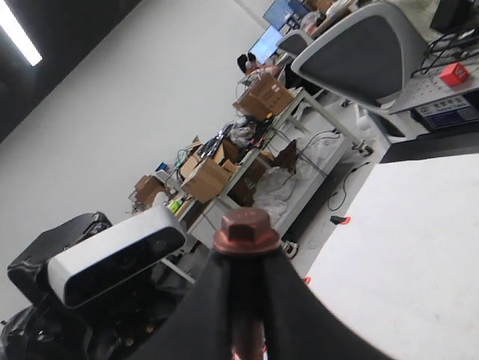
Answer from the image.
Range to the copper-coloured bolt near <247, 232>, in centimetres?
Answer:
Seen from the camera, the copper-coloured bolt near <247, 232> lies at a depth of 10.2 centimetres.
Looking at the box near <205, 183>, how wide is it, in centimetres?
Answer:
The estimated width of the box near <205, 183> is 21.1 centimetres.
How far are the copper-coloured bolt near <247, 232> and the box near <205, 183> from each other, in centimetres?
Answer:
The actual distance between the copper-coloured bolt near <247, 232> and the box near <205, 183> is close to 216.3 centimetres.
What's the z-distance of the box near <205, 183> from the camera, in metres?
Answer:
The box near <205, 183> appears at a camera distance of 2.251 metres.
